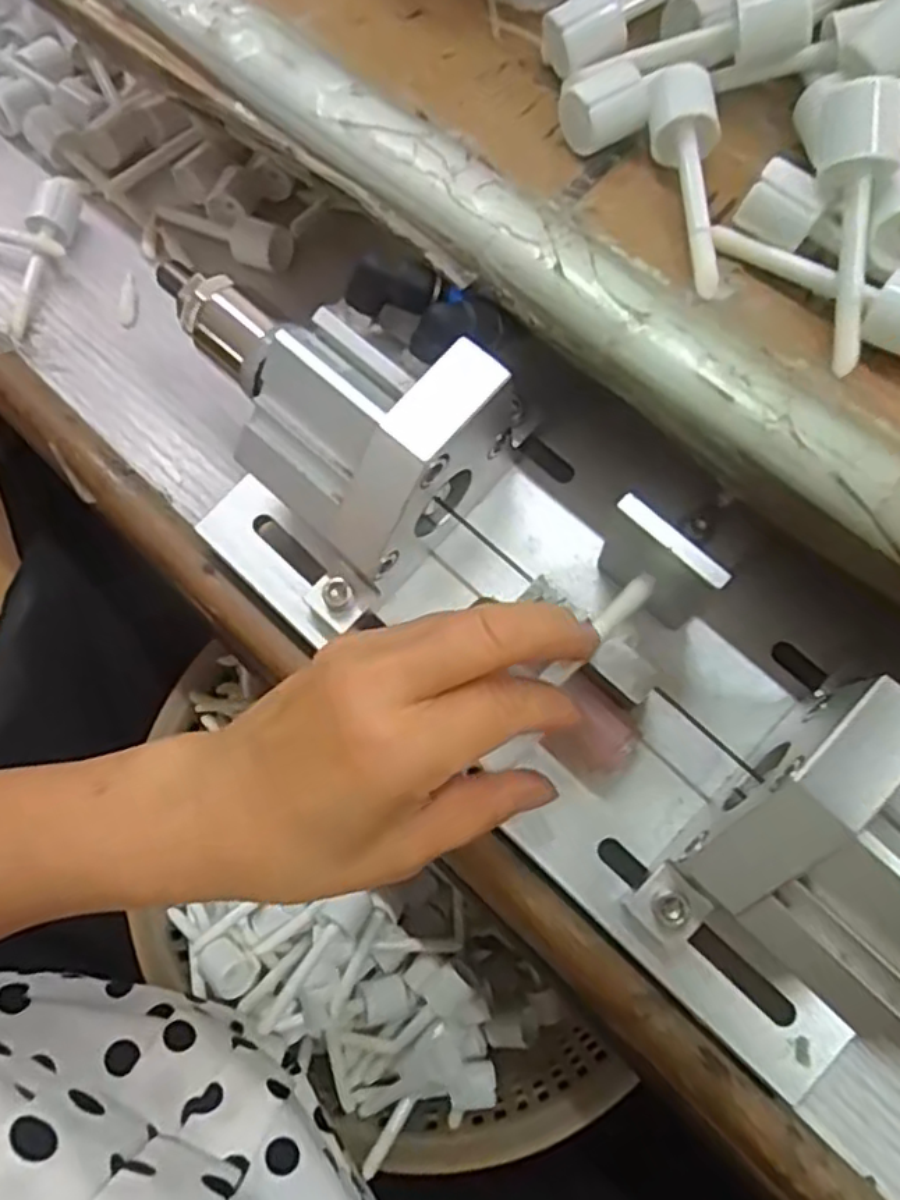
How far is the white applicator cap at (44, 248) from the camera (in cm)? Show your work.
Edges: (77, 181), (9, 335)
True size ≈ 7.7 cm
Size in the image = √((77 - 9)² + (335 - 181)²) = 168 px
Focal length ≈ 810 px
Depth = focal length × true size / size in the image = 810 × 7.7 / 168 = 37.1 cm
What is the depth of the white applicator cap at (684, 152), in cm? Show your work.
Edges: (699, 65), (699, 296)
True size ≈ 7.0 cm
Size in the image = 296 - 65 = 231 px
Depth = focal length × true size / size in the image = 810 × 7.0 / 231 = 24.5 cm
